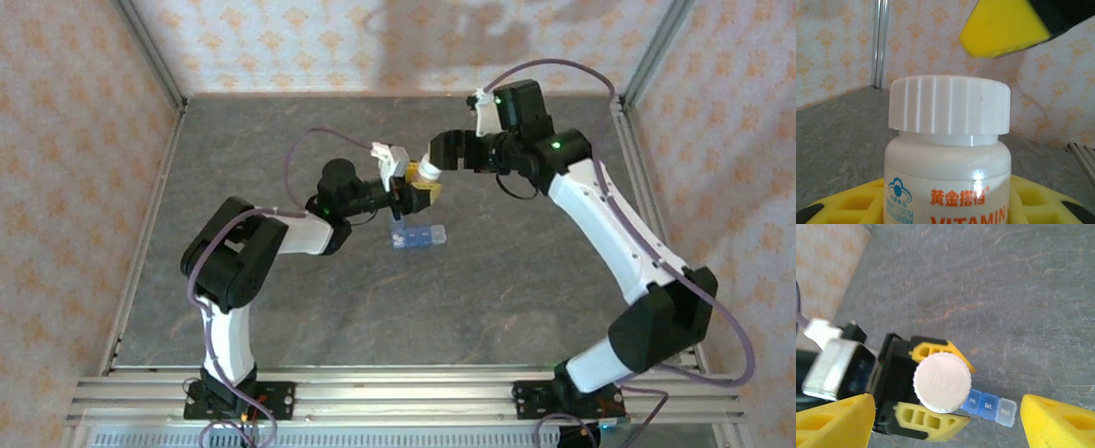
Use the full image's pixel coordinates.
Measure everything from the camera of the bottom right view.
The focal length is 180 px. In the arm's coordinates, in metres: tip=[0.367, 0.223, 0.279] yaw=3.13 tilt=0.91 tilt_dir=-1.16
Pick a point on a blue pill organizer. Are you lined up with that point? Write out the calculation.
Blue pill organizer: pixel (990, 402)
Where the gripper would land, going straight down: (971, 402)
Offset right in the picture ≈ -0.044 m (measured parallel to the ground, though from here the point appears right of the landing spot)
Offset up in the picture ≈ -0.003 m
Picture right, in the arm's axes = (cos(yaw), sin(yaw)) = (cos(3.13), sin(3.13)) = (-1.000, 0.012)
Picture up, in the arm's axes = (-sin(yaw), cos(yaw)) = (-0.012, -1.000)
Move = offset right × picture right + offset up × picture up = -0.044 × (-1.000, 0.012) + (-0.003) × (-0.012, -1.000) = (0.044, 0.002) m
Target = tip + move = (0.367, 0.223) + (0.044, 0.002) = (0.411, 0.225) m
Distance to move = √(0.044² + 0.002²) = 0.044 m
Lined up (within 0.02 m)? 0.044 ≥ 0.02, so no
